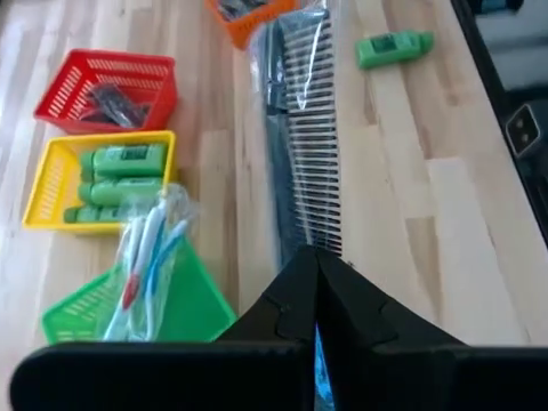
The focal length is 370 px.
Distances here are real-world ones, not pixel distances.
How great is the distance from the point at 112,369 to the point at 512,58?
2.139 ft

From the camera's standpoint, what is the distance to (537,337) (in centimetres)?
35.7

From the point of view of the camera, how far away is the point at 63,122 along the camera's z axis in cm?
46.5

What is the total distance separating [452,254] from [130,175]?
0.374m

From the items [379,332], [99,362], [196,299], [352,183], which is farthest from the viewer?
[352,183]

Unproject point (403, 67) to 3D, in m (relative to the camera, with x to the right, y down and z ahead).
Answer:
(0.190, -0.201, 0.537)

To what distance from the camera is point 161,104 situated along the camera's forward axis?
0.494m

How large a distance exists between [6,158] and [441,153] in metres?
0.597

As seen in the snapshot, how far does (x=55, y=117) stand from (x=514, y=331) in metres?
0.595

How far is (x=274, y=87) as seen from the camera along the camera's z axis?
113 millimetres

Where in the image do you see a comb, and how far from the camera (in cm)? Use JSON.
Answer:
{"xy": [306, 137], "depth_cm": 10.9}

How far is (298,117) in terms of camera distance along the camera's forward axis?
0.110m

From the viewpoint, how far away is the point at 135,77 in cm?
52.3

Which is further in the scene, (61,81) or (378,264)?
(61,81)

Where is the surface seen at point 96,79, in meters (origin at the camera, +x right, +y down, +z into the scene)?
(-0.259, -0.184, 0.542)

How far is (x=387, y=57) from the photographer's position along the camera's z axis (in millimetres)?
520

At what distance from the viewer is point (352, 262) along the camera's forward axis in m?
0.412

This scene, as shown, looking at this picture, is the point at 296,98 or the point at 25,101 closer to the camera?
the point at 296,98
